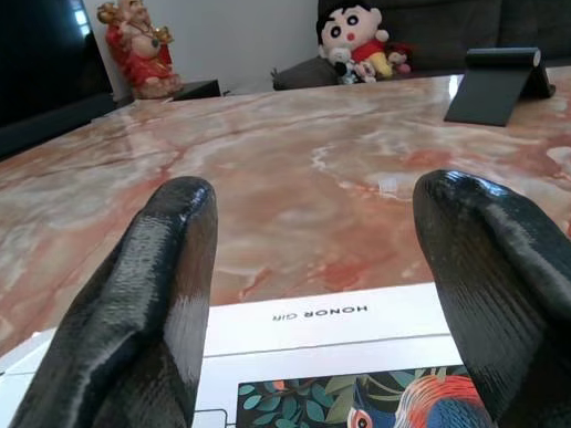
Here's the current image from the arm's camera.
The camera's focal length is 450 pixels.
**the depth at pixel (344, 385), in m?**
Depth: 0.179 metres.

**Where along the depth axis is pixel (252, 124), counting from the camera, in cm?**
The depth is 58.8 centimetres.

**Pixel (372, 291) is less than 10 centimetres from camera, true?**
Nope.

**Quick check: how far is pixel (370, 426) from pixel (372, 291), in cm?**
approx 8.6 centimetres

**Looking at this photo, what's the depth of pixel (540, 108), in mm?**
The camera is 461 millimetres from pixel (540, 108).

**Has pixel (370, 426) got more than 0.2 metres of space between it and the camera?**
Nope.

